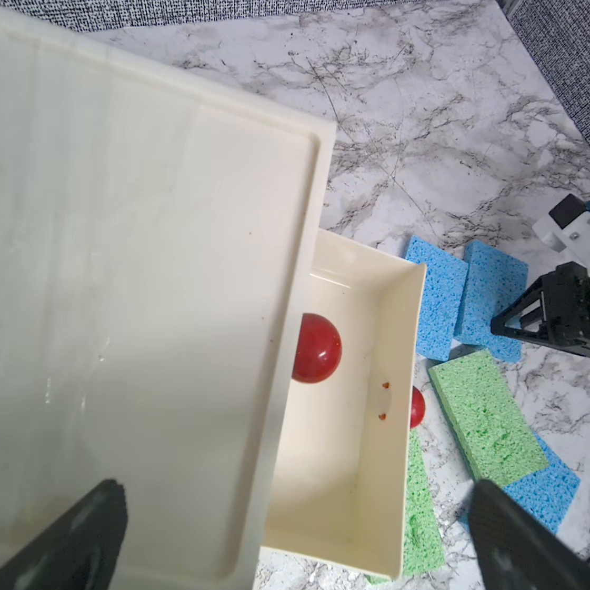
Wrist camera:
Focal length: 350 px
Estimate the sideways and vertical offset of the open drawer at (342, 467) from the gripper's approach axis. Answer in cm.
Right by 4.4 cm, down by 16.6 cm.
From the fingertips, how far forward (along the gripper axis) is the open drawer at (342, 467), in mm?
Roughly 142 mm.
